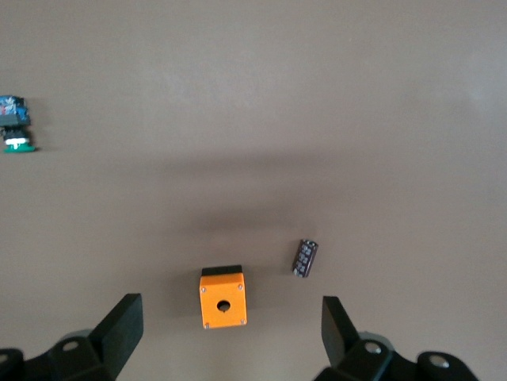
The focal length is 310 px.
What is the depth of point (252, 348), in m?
0.597
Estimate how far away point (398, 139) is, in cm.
52.7
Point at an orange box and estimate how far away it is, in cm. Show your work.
Pixel: (222, 298)
Opposite edges: (219, 266), (226, 327)
Span in pixels = sqrt((226 - 219)^2 + (327 - 266)^2) = 61 px
Actual span ≈ 10.0 cm
Distance = focal length * actual span / span in pixels = 310 * 10.0 / 61 = 50.8 cm
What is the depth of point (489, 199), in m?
0.576
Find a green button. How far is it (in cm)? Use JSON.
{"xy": [16, 131], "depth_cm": 43.5}
